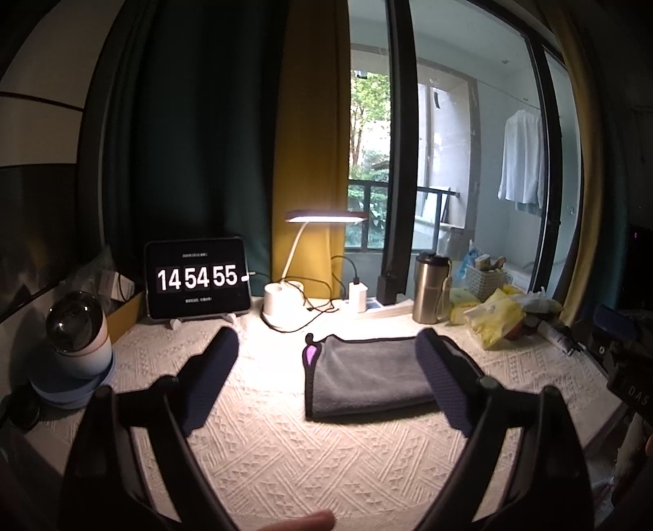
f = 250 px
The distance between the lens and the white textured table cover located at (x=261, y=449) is 0.237 metres.
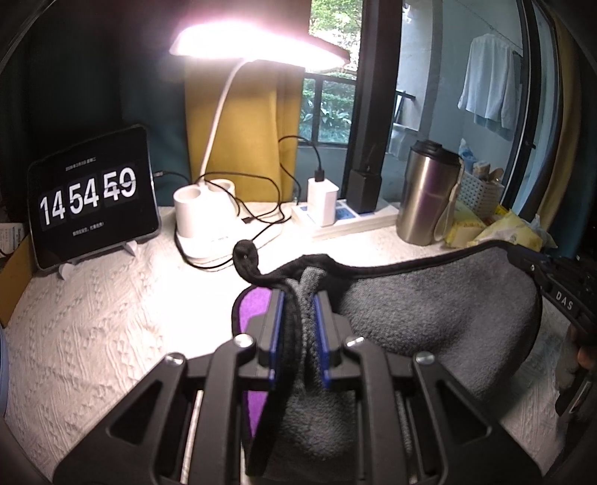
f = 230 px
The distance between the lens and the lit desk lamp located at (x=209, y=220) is 0.301 metres.
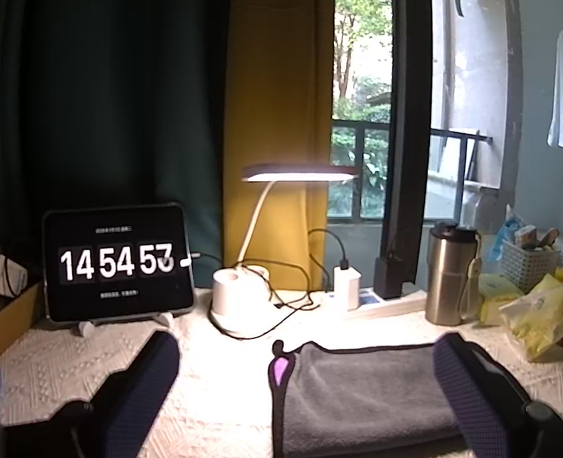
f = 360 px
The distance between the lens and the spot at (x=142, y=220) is 0.567 metres.
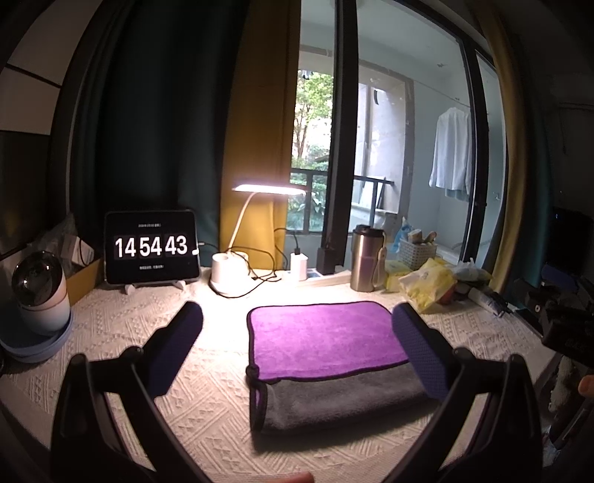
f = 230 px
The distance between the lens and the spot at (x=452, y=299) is 0.494 metres.
